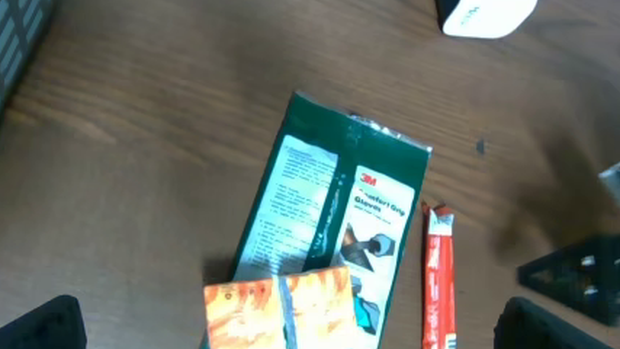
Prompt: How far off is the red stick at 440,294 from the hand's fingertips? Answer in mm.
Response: 346 millimetres

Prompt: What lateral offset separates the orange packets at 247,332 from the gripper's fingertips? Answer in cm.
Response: left by 2.8 centimetres

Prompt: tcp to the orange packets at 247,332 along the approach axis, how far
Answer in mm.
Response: 173 millimetres

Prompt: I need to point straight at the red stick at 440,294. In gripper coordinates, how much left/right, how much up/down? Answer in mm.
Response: right by 131 millimetres, then down by 211 millimetres

